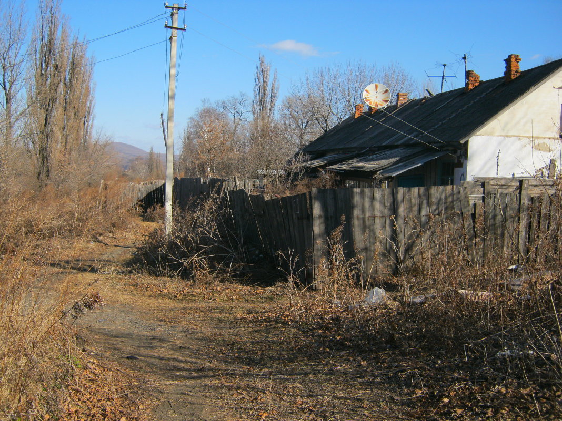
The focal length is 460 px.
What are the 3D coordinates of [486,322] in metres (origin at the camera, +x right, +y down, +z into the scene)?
(1.81, 0.99, 4.03)

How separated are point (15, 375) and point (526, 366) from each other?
3616 mm

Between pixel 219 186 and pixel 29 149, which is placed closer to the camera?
pixel 219 186

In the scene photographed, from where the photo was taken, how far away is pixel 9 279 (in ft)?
12.2

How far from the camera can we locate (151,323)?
598cm

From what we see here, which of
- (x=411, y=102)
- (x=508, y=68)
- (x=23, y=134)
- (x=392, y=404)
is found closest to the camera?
(x=392, y=404)

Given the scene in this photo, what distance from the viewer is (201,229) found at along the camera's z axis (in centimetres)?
877

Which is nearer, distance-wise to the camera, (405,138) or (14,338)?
(14,338)

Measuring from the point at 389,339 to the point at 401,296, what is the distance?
3.08 feet

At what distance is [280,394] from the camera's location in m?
3.56

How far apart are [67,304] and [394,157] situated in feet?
41.1

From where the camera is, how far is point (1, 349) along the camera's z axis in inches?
128

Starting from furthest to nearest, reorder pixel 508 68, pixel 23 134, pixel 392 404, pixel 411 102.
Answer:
pixel 411 102, pixel 23 134, pixel 508 68, pixel 392 404

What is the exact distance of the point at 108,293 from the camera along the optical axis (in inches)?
312

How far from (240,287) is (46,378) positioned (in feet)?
14.7

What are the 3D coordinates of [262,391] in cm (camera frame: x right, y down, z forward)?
(-15, 144, 364)

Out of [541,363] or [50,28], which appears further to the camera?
[50,28]

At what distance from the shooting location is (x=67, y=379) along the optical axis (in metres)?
3.57

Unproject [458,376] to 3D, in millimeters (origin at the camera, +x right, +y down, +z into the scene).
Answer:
(1322, 1238, 3400)

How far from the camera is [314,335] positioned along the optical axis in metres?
4.89

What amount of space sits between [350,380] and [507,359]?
1188 millimetres

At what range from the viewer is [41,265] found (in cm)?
496

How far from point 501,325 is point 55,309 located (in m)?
3.72
